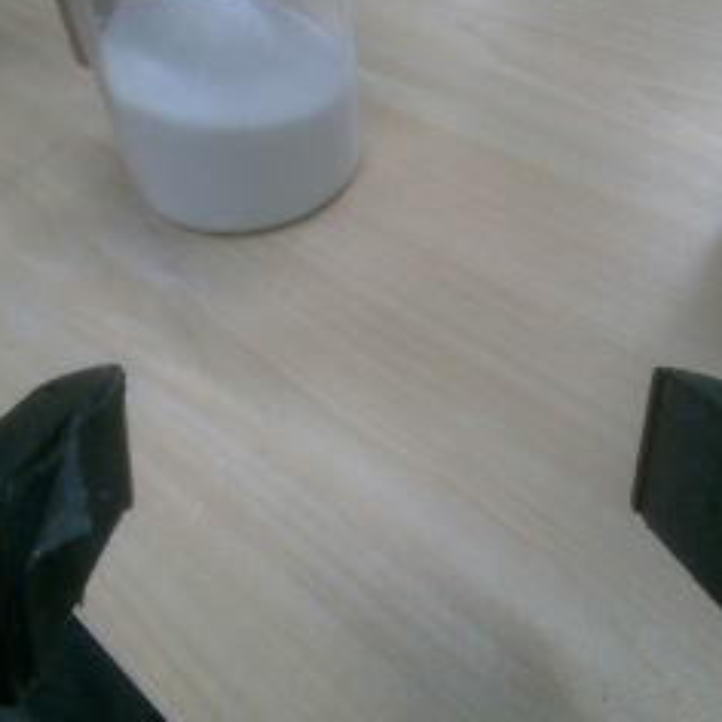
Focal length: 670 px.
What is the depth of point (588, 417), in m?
0.160
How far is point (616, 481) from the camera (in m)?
0.150
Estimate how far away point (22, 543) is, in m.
0.070
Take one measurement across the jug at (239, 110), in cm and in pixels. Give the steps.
Actual span ≈ 7.3 cm
Edge pixels: (108, 110), (356, 110)
Span in pixels = 356 - 108 = 248 px
